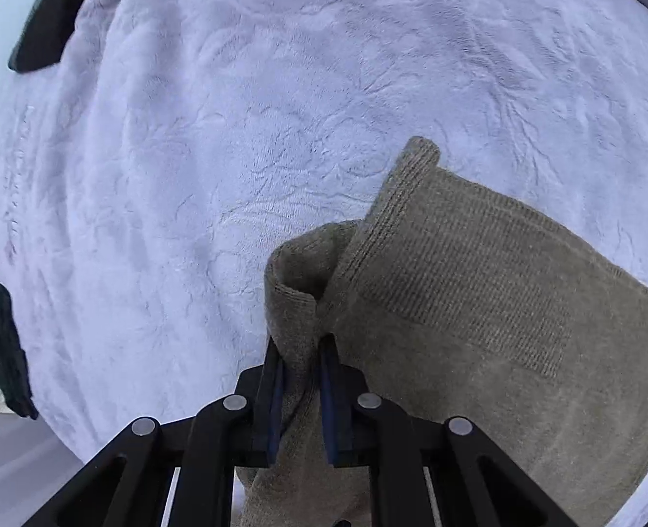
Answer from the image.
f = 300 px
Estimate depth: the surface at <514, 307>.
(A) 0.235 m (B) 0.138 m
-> B
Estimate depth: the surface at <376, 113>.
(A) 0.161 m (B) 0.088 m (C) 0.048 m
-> A
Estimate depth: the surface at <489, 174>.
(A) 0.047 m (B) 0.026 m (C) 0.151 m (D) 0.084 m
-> C
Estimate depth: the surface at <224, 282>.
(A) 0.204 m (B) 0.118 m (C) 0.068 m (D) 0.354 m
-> A
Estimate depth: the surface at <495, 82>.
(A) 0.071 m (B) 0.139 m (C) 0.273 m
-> B
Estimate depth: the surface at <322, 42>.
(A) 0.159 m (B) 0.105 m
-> A
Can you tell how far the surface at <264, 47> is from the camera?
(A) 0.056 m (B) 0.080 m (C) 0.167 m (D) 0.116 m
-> C
